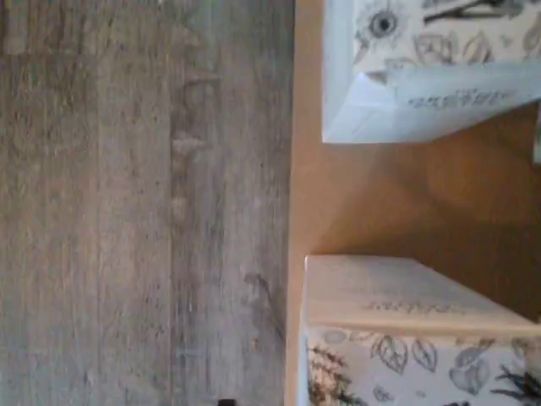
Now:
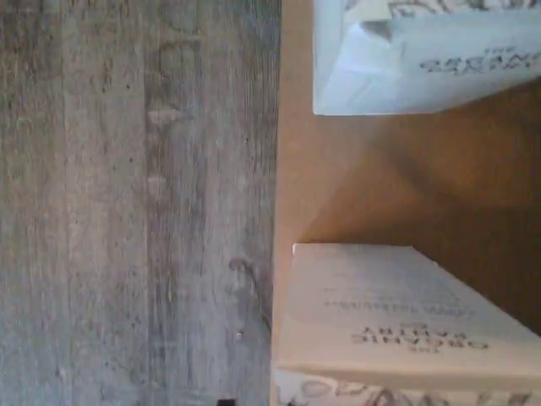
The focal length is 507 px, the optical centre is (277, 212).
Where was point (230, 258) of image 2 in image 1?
[245, 272]
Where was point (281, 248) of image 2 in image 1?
[294, 259]
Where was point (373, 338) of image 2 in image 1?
[377, 308]
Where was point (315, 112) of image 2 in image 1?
[324, 141]
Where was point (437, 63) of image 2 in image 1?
[421, 100]
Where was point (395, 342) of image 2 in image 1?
[394, 310]
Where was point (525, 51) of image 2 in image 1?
[485, 91]
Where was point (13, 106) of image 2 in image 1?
[51, 136]
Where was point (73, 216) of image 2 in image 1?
[104, 235]
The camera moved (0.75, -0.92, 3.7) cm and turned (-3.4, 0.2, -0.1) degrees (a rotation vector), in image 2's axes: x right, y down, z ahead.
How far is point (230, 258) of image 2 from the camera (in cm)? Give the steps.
Same point in image 1: (245, 272)
Lens distortion: small
Corrected for the turn = (245, 272) rotated by (3.4, -0.2, 0.1) degrees = (243, 242)
Shift in y = 242 − 258 = -16 px
Pixels from centre = 242 − 212 = 30 px
Depth = (focal length × move down − pixels from centre × move ahead) / shift = (507 × (-0.92) − 30 × 3.7) / (-16) = (-466.44 − 111) / (-16) = -577.44 / (-16) = 36.1 cm
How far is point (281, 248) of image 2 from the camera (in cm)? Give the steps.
Same point in image 1: (294, 259)
Lens distortion: small
Corrected for the turn = (294, 259) rotated by (3.4, -0.2, 0.1) degrees = (292, 229)
Shift in y = 229 − 248 = -19 px
Pixels from centre = 229 − 212 = 17 px
Depth = (focal length × move down − pixels from centre × move ahead) / shift = (507 × (-0.92) − 17 × 3.7) / (-19) = (-466.44 − 62.9) / (-19) = -529.34 / (-19) = 27.9 cm
